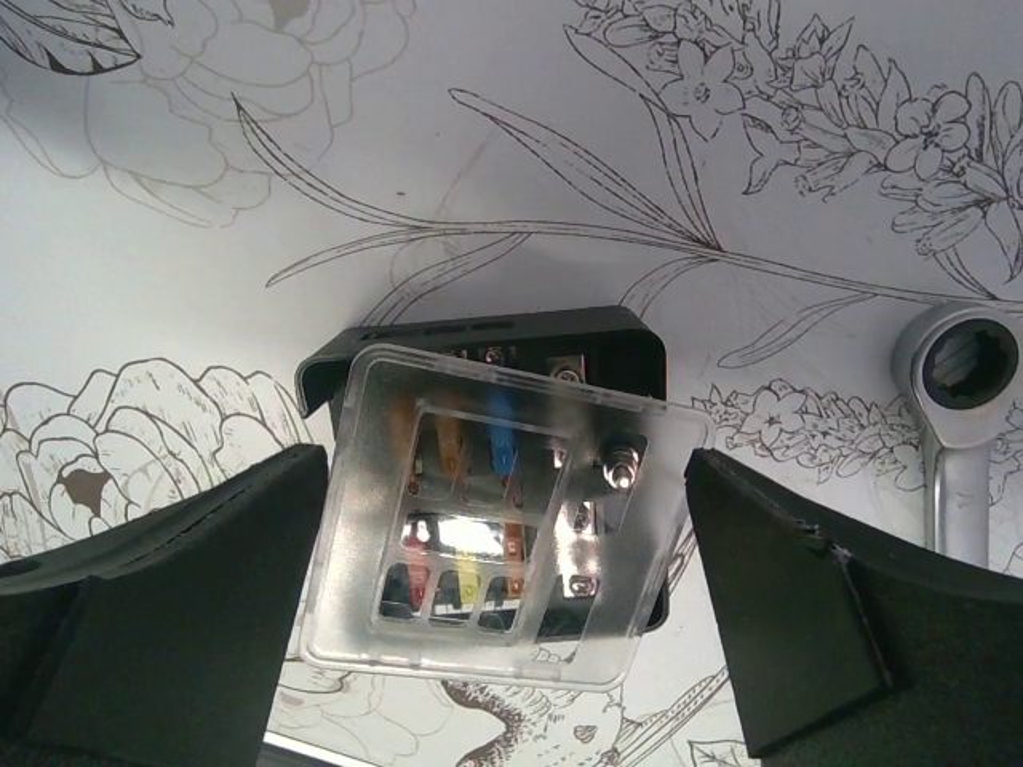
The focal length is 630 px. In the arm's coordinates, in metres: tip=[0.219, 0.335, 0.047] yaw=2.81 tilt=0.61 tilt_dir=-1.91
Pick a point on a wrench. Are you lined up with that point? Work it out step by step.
Wrench: pixel (956, 352)
Spot straight below the gripper: (492, 463)
Error right in the image: about 0.134 m
Error up in the image: about 0.017 m
Image right, in the arm's axes = (cos(yaw), sin(yaw)) = (cos(2.81), sin(2.81)) = (-0.946, 0.326)
Image up, in the arm's axes = (-sin(yaw), cos(yaw)) = (-0.326, -0.946)
Move = error right * image right + error up * image up = 0.134 * (-0.946, 0.326) + 0.017 * (-0.326, -0.946) = (-0.132, 0.028) m
Goal = tip + move = (0.219, 0.335) + (-0.132, 0.028) = (0.087, 0.363) m
Length of the move = sqrt((-0.132)^2 + 0.028^2) = 0.135 m
Lined up (within 0.02 m)? 0.135 >= 0.02, so no
